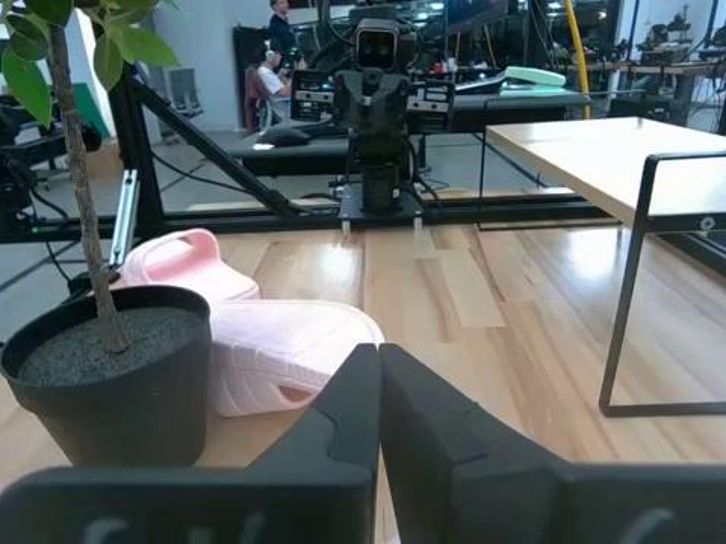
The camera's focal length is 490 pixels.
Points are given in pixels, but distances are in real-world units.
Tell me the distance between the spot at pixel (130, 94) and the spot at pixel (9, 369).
around 53.0 centimeters
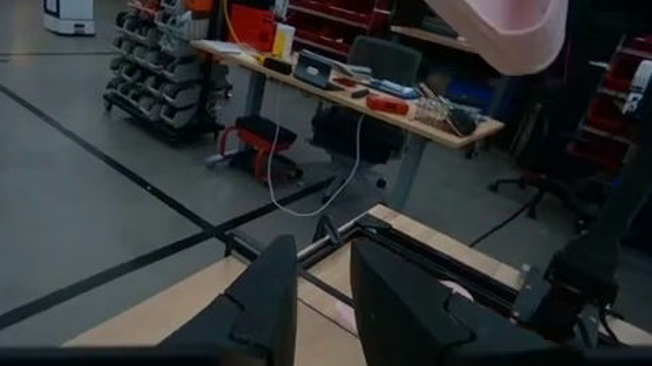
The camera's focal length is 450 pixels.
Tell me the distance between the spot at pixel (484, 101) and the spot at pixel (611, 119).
around 104.3 centimeters
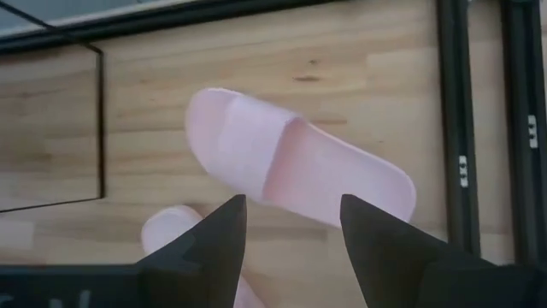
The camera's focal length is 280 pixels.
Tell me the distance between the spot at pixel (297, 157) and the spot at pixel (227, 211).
around 19.2 centimeters
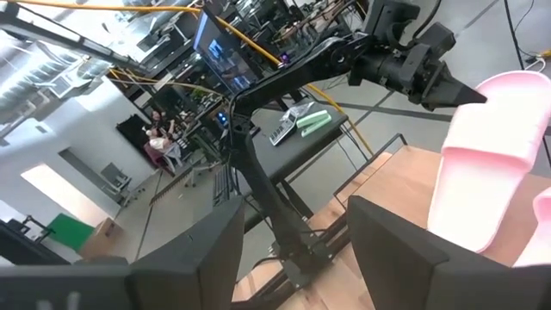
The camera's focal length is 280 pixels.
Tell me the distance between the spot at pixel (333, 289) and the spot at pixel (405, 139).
around 207.2 centimeters
